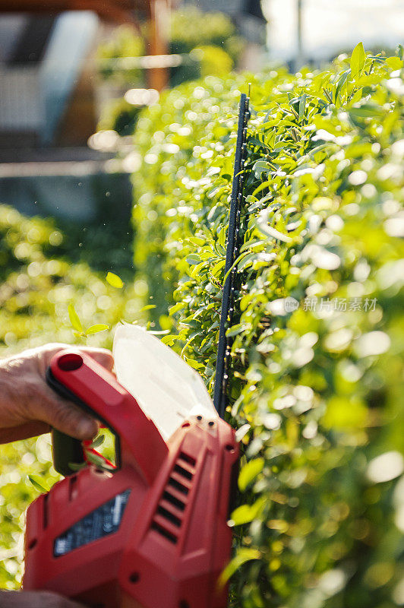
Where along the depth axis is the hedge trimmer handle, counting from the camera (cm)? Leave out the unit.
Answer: 96.2
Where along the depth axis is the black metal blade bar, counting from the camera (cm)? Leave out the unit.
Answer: 109.0
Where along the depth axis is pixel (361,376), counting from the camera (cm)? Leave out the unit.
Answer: 70.9
